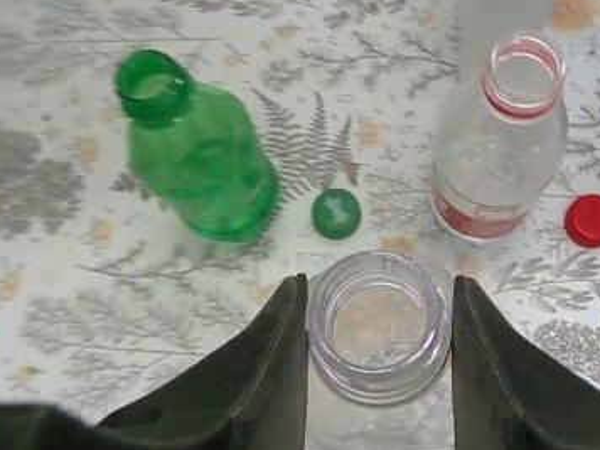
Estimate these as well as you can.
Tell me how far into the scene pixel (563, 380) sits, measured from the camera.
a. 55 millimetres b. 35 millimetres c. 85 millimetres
c
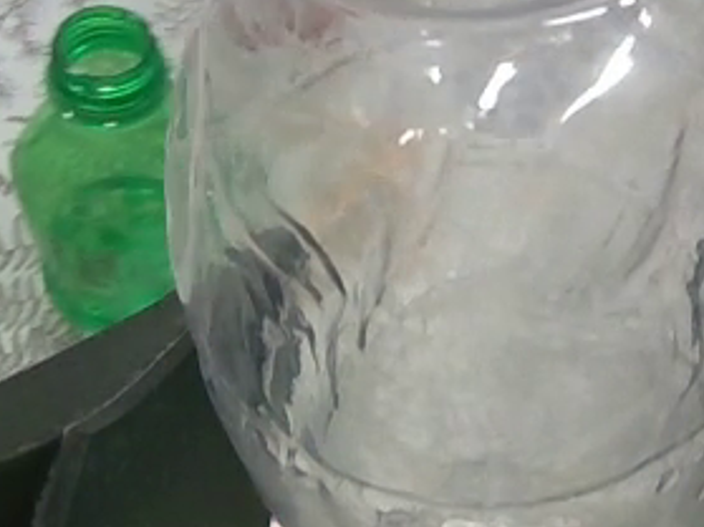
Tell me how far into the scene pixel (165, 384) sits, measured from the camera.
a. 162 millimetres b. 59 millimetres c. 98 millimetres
c
